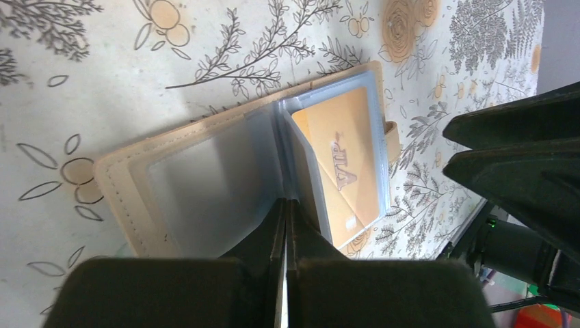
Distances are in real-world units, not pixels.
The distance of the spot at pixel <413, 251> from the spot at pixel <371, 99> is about 16.7 cm.
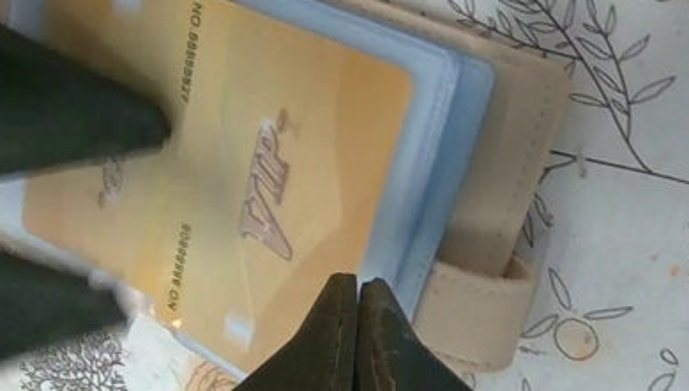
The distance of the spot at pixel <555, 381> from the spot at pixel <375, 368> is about 8.1 cm.
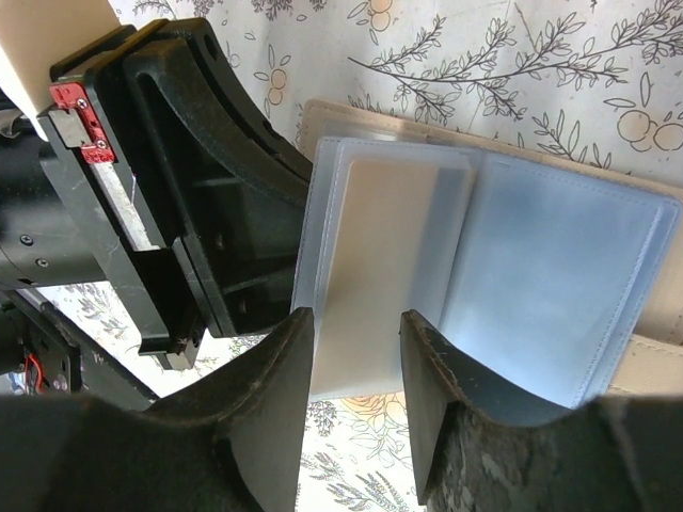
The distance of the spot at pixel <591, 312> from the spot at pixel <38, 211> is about 17.5 cm.
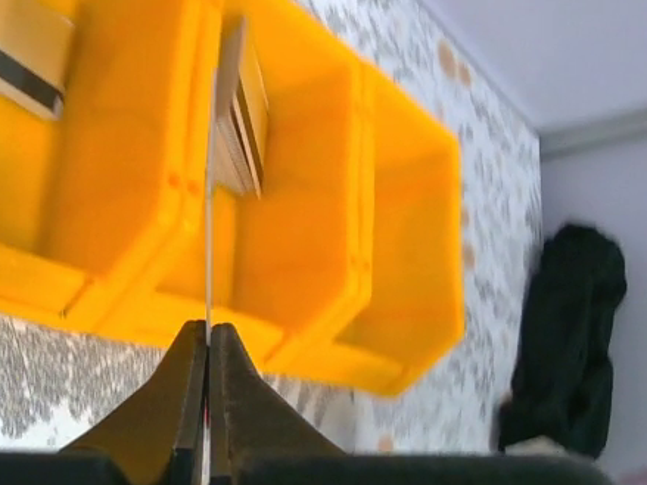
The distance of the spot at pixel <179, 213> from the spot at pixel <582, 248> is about 65.3 cm.
